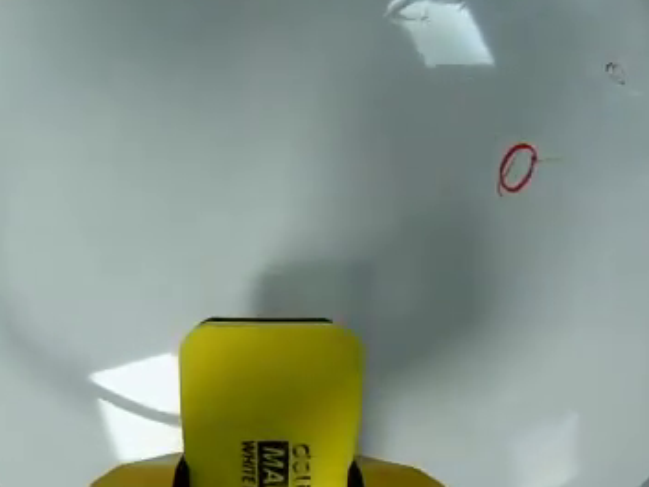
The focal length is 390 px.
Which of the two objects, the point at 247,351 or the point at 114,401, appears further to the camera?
the point at 114,401

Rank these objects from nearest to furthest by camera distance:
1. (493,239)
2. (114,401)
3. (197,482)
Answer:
(197,482) < (114,401) < (493,239)

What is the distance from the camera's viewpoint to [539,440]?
175 millimetres

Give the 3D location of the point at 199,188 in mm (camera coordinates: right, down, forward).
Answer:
(-55, -25, 165)

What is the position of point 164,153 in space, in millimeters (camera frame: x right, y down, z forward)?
(-72, -43, 164)

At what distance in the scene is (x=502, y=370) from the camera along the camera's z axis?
0.575 ft

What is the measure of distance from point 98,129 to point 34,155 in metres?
0.04

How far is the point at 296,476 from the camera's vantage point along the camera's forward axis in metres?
0.09

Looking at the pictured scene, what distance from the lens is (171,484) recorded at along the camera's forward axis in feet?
0.24

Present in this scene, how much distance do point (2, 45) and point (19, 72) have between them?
0.04 metres

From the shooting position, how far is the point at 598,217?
194mm

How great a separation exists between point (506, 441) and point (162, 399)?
17.8cm

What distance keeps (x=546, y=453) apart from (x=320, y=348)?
182mm

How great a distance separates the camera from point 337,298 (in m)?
0.17

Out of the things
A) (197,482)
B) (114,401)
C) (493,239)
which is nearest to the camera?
(197,482)

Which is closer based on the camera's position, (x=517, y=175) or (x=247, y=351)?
(x=247, y=351)

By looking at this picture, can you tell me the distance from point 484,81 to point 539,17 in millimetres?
95

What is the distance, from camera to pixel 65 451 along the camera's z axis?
14.1 cm

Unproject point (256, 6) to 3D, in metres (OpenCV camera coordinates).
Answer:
(-0.031, -0.129, 0.178)

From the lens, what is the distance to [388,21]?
0.614 ft

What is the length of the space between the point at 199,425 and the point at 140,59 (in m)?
0.17

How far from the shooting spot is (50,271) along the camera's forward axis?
15.1cm

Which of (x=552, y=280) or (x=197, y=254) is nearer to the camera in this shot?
(x=197, y=254)
